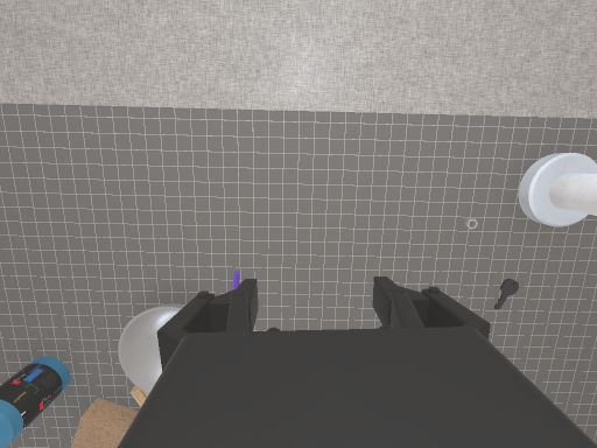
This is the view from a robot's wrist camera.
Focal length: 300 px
Which has the larger distance to the camera, point (x=269, y=1) or the key at pixel (x=506, y=292)? -> Point (x=269, y=1), it's more distant.
Could you check which is nearer to the camera, the nut at pixel (x=473, y=223) or point (x=11, y=102)? -> Should be the nut at pixel (x=473, y=223).
Give the depth of the bottle at pixel (x=29, y=394) relative to the camera. -> 14.7 inches, roughly.
Please tell me the depth of point (x=116, y=158) as seen from the camera. -> Close to 14.5 inches.
whats closer to the camera point (x=582, y=392) or point (x=585, y=55) -> Point (x=582, y=392) is the nearer one.
Does the box at pixel (x=103, y=425) lie farther from the camera than point (x=28, y=41)? Yes or no? -> no
How far does point (x=116, y=158) sit from the nut at pixel (x=473, y=223)? -> approx 18.1 inches
